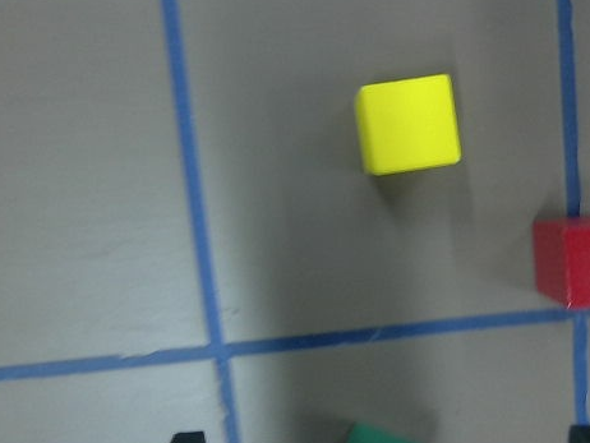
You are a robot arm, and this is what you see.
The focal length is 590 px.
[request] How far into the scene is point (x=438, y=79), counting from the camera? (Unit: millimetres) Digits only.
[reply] 323
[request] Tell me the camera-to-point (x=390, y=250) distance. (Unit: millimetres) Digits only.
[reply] 385
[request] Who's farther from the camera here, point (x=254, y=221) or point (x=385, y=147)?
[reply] point (x=254, y=221)
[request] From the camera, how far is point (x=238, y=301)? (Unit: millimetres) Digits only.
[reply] 390
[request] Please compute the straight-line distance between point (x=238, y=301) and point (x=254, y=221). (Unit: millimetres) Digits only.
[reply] 54
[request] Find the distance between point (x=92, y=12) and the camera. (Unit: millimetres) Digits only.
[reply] 371
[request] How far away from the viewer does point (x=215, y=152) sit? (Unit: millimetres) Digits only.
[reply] 380
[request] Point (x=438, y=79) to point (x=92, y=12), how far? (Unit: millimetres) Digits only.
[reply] 213
